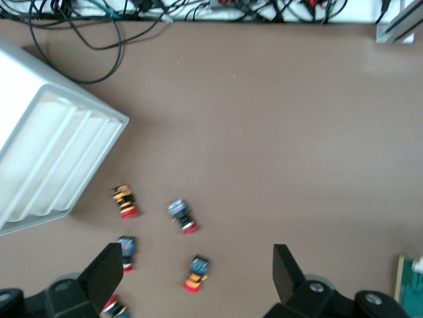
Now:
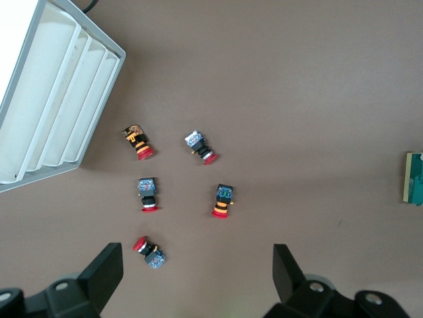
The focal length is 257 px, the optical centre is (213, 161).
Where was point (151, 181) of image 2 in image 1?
[130, 241]
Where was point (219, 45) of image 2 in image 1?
[215, 122]
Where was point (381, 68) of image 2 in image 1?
[375, 164]
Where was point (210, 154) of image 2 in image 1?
[191, 224]
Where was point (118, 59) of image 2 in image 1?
[121, 124]
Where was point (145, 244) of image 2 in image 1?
[114, 302]
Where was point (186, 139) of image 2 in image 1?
[169, 206]
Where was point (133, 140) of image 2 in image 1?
[118, 200]
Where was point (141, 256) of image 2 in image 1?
[109, 314]
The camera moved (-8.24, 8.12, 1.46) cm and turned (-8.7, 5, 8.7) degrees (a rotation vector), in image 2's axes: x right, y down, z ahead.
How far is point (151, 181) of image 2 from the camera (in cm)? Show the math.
Match in image 1: (130, 241)
Lens distortion: small
With the camera's turn undone = (130, 241) rotated by (8.7, -5, -8.7) degrees = (118, 215)
Shift in y = 215 - 181 = 34 px
Pixels from centre = 215 - 161 = 54 px
Depth = (focal length · move down - pixels from centre · move ahead) / shift = (257 · 8.12 - 54 · 1.46) / 34 = (2086.84 - 78.84) / 34 = 2008 / 34 = 59.1 cm
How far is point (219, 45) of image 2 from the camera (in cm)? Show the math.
Match in image 1: (215, 122)
Lens distortion: small
With the camera's turn undone = (215, 122) rotated by (8.7, -5, -8.7) degrees = (183, 83)
Shift in y = 83 - 45 = 38 px
Pixels from centre = 83 - 161 = -78 px
Depth = (focal length · move down - pixels from centre · move ahead) / shift = (257 · 8.12 - (-78) · 1.46) / 38 = (2086.84 - (-113.88)) / 38 = 2200.72 / 38 = 57.9 cm
